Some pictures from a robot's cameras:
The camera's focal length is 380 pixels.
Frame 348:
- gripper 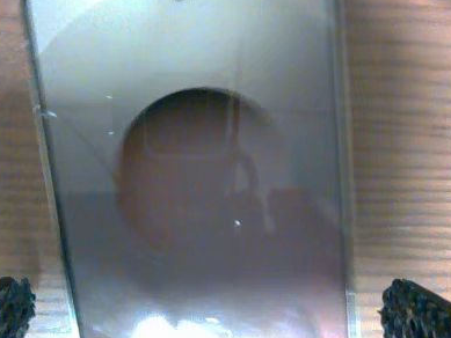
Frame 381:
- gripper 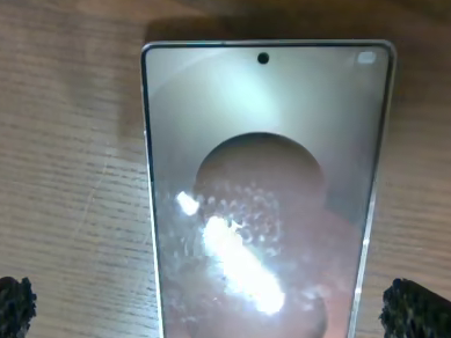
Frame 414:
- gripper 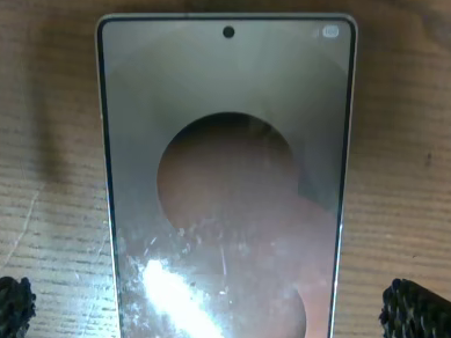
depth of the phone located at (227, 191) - 13.1 centimeters
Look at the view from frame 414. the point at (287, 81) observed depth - 12.4 centimeters
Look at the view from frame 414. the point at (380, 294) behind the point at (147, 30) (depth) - 3.6 centimeters
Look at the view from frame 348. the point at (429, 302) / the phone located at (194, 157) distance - 6.5 centimeters
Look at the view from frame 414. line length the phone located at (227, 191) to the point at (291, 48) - 5.2 centimeters
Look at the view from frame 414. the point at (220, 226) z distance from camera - 13.3 centimeters
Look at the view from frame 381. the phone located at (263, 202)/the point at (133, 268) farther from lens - The point at (133, 268)
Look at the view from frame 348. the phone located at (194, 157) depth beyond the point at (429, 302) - 2.1 centimeters
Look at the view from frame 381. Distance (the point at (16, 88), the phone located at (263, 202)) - 9.5 centimeters
